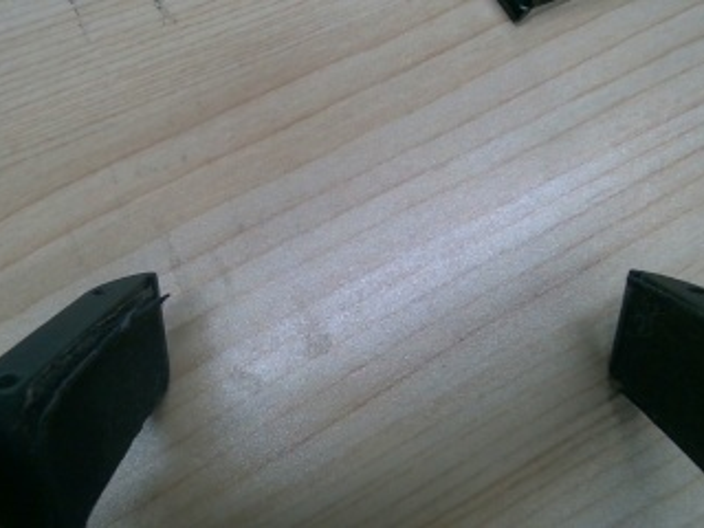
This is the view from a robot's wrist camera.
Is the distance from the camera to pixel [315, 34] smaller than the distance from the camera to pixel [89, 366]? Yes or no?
No
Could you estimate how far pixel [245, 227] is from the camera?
11.1 centimetres
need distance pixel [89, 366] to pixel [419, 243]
7.1 centimetres
